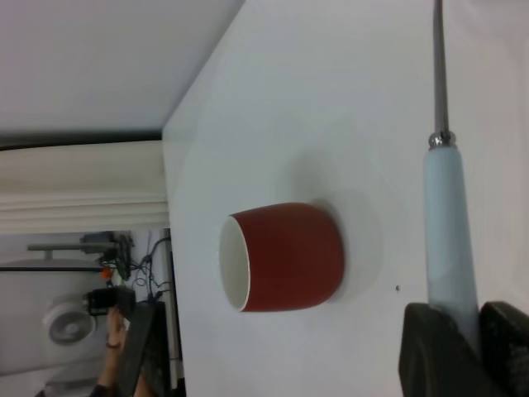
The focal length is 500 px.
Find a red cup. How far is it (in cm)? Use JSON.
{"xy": [282, 250], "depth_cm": 38.7}
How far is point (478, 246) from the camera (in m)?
0.290
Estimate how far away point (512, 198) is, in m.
0.268
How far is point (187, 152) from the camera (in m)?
0.824
